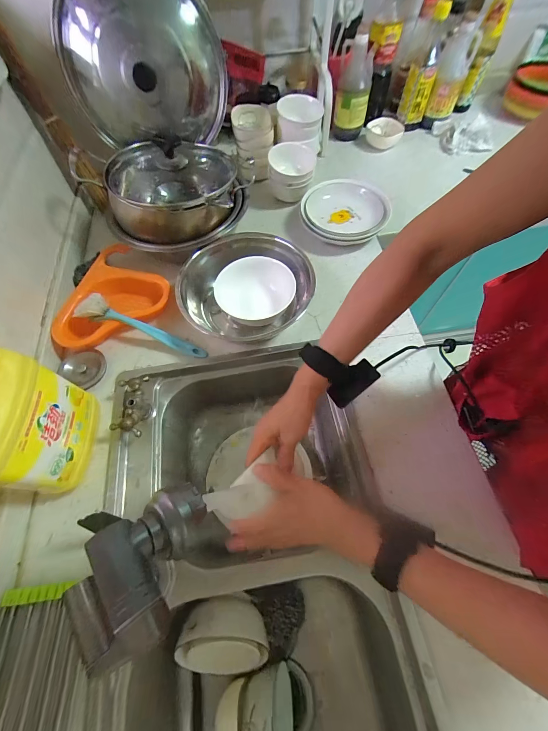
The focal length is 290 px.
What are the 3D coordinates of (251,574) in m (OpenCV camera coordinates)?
(-0.031, 0.286, 0.395)

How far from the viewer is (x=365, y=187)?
0.688 m

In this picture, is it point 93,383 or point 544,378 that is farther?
point 93,383

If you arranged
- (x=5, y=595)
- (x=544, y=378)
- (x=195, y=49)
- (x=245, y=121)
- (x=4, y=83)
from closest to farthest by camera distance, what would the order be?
1. (x=544, y=378)
2. (x=5, y=595)
3. (x=4, y=83)
4. (x=195, y=49)
5. (x=245, y=121)

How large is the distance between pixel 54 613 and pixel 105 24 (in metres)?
1.004

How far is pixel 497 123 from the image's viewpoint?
0.777m

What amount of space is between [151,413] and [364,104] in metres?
0.955

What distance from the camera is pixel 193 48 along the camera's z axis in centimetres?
60.0

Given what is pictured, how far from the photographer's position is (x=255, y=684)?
434mm

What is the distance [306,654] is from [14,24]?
1180 mm

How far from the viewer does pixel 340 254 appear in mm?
657

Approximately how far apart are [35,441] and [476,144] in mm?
1173

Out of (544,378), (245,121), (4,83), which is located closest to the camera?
(544,378)

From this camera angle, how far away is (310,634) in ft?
1.632

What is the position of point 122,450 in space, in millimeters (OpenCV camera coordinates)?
(-244, 137, 466)

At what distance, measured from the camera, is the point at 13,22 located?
495mm

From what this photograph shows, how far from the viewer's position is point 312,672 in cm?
47.1

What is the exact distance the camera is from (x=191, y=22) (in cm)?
55.0

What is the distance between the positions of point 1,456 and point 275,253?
20.01 inches

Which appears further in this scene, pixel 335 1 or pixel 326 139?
pixel 326 139

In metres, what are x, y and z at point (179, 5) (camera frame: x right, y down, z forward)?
(-0.168, -0.639, 0.514)

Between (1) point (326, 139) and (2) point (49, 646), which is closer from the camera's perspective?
(2) point (49, 646)

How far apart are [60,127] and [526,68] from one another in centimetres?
123.3
